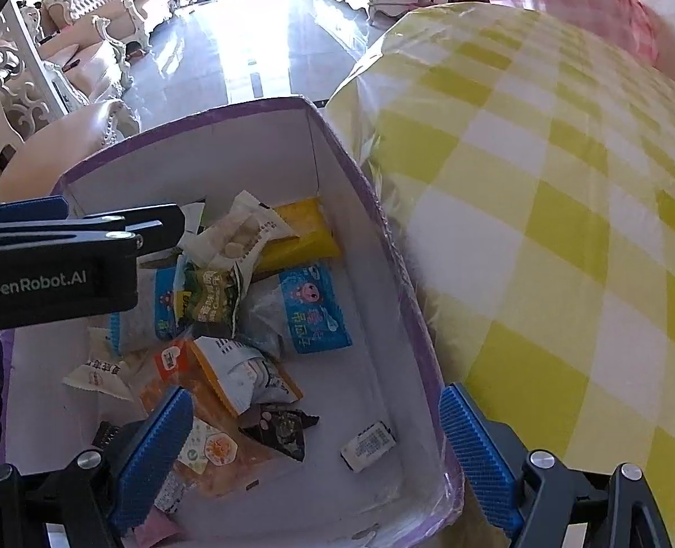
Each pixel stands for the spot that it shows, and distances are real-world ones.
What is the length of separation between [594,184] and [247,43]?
9.311 feet

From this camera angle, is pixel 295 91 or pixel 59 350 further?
pixel 295 91

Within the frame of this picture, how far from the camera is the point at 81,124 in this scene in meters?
0.823

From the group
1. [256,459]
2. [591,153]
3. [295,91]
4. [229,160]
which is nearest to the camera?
[256,459]

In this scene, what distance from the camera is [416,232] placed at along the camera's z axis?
0.547ft

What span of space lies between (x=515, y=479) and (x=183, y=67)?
2.802 metres

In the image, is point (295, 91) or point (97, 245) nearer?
point (97, 245)

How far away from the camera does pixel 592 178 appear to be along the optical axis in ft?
0.635

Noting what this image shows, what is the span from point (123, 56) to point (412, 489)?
2839 mm

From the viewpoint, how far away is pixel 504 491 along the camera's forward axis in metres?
0.062

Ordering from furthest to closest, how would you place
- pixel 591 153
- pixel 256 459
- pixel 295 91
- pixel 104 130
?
pixel 295 91 → pixel 104 130 → pixel 591 153 → pixel 256 459

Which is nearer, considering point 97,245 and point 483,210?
point 97,245

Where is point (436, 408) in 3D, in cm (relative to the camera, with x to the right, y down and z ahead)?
(4.0, 5.3, 12.7)

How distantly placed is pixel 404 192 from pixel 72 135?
1.135 metres

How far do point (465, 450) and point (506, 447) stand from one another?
1.6 centimetres

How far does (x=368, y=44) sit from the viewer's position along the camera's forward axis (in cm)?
213.4

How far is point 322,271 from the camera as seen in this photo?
0.267 meters

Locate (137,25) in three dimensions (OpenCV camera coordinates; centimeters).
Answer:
(-172.9, -228.6, 209.7)

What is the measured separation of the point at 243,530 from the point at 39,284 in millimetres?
206

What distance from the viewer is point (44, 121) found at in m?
1.027

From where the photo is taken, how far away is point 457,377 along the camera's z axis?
0.129 m

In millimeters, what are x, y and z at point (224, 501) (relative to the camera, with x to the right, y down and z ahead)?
(-75, 154, 188)

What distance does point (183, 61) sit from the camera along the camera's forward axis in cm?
211.3
